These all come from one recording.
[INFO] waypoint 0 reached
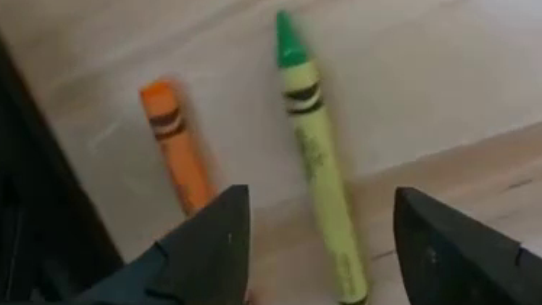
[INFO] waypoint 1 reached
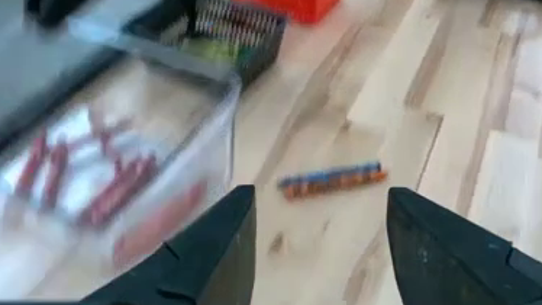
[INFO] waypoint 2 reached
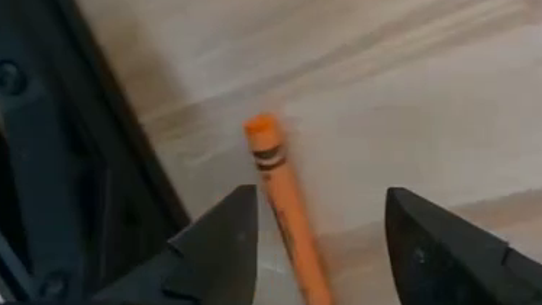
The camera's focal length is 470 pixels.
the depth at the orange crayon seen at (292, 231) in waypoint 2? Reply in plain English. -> Approximately 5.7 inches.
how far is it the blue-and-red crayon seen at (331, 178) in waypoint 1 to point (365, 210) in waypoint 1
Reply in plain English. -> 1.6 inches
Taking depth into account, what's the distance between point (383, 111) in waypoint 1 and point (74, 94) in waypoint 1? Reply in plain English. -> About 12.8 inches.
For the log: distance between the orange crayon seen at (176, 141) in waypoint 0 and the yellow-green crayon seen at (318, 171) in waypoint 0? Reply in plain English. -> Best guess: 1.5 inches.
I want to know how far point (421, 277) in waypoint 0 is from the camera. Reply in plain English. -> Somewhere near 3.6 inches.
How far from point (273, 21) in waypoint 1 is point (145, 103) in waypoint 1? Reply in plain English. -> About 6.4 inches.
